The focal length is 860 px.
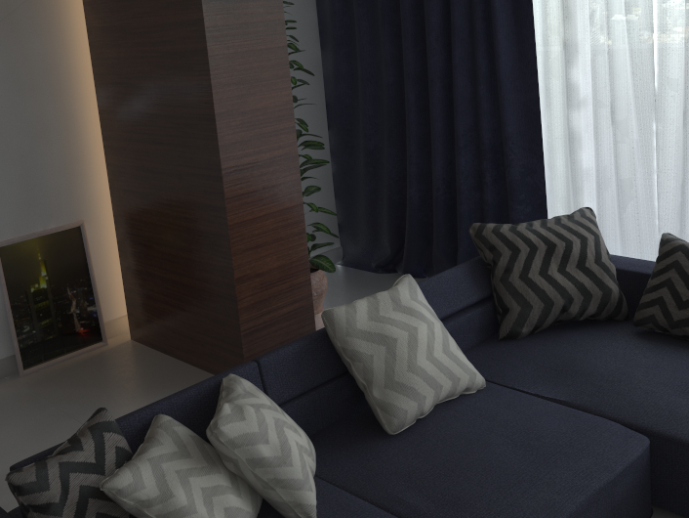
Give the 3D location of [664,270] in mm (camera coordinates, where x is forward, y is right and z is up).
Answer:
(3472, 1263, -40)

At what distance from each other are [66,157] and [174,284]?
3.01 ft

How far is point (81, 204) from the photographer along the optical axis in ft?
15.1

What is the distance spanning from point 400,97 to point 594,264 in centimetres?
194

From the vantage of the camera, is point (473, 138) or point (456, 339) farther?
point (473, 138)

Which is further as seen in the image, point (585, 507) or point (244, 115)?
point (244, 115)

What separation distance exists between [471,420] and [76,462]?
131 cm

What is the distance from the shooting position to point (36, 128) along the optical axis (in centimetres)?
435

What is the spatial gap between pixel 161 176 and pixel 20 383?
4.18 feet

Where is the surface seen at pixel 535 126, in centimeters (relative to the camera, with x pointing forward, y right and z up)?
(451, 100, 69)

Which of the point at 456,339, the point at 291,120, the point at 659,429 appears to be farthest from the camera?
the point at 291,120

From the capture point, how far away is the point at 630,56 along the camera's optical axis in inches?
160

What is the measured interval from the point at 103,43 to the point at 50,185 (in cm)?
80

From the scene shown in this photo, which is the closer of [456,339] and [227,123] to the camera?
[456,339]

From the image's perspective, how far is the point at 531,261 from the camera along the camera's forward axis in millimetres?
3579

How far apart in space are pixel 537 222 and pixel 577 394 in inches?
34.2

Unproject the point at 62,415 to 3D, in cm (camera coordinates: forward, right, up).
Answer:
(398, -128, -71)

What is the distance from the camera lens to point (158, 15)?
12.5 ft

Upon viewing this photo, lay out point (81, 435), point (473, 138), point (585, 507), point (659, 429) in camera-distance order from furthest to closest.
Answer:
1. point (473, 138)
2. point (659, 429)
3. point (585, 507)
4. point (81, 435)

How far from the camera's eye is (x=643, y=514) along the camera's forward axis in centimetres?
281

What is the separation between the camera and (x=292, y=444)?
2.52 meters

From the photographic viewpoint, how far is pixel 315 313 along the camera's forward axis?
16.2 feet

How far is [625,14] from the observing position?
13.2ft
